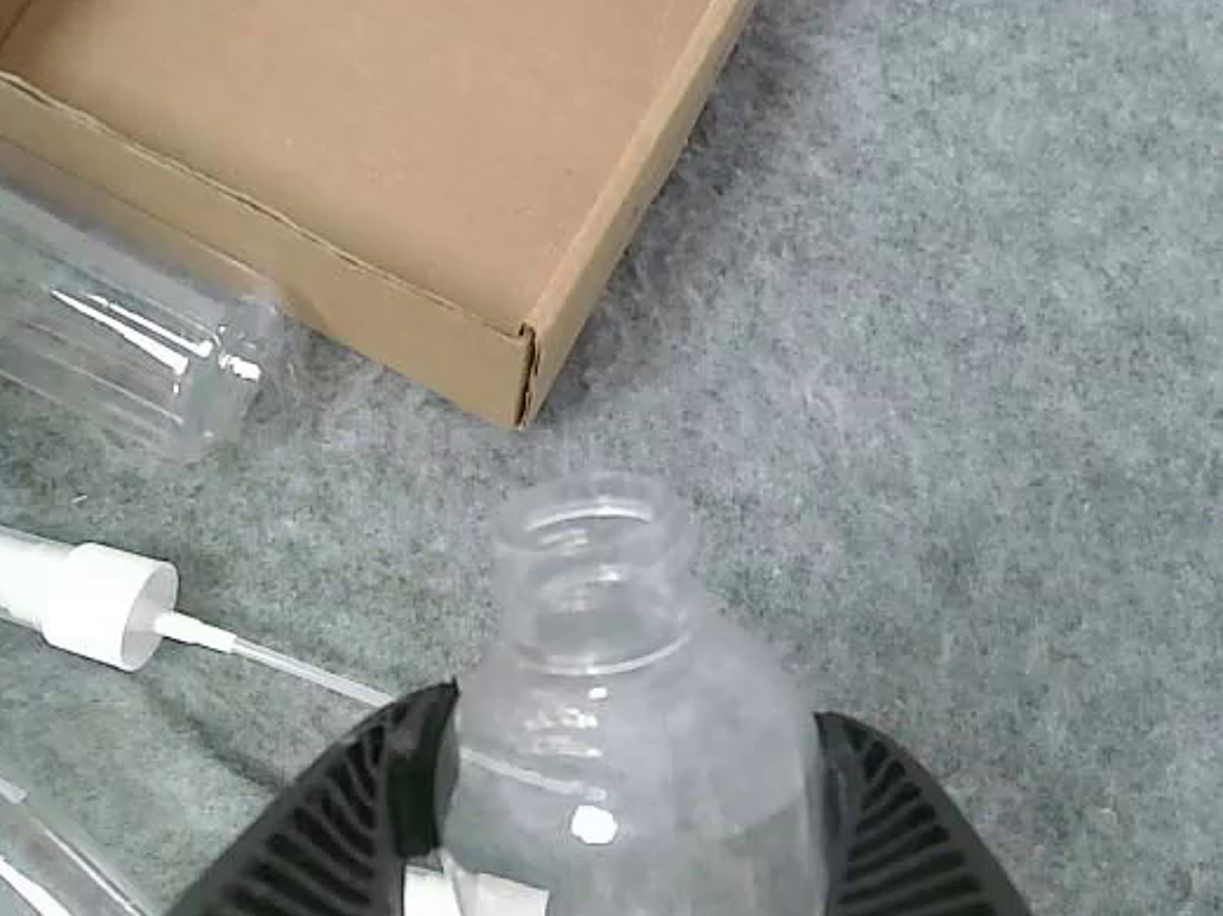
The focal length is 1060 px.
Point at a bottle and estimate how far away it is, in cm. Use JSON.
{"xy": [630, 818], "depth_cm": 12.4}
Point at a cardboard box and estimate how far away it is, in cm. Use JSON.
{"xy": [437, 167], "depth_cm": 25.7}
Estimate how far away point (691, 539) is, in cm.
24.6
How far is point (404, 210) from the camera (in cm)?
25.4
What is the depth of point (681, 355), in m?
0.26
